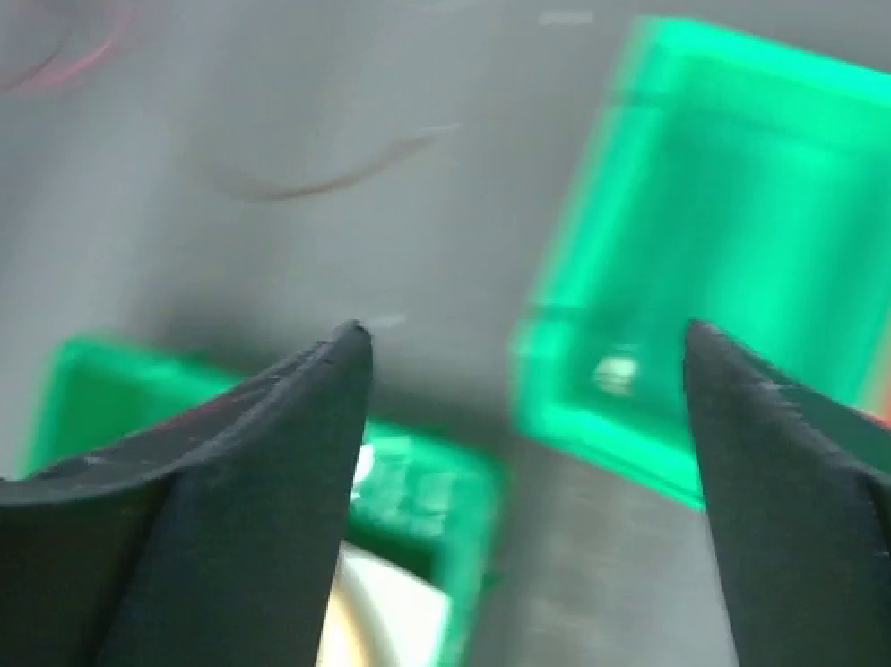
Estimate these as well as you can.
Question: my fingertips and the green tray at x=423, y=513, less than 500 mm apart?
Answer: Yep.

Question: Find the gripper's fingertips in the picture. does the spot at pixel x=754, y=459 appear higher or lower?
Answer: Lower.

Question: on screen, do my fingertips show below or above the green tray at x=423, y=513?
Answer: Above.

